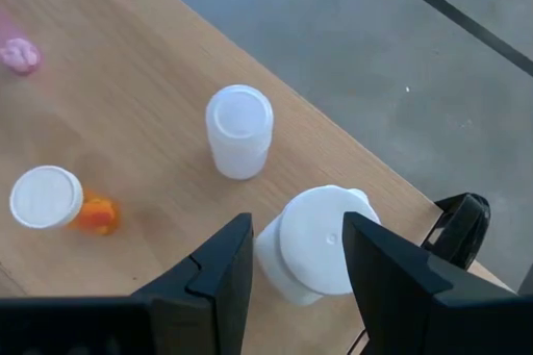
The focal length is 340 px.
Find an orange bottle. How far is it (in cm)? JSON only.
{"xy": [57, 201], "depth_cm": 13.8}
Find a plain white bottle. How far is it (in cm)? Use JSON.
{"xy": [238, 128], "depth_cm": 15.5}
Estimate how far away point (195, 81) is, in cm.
22.4
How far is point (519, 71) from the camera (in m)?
1.497
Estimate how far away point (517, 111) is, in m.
1.437
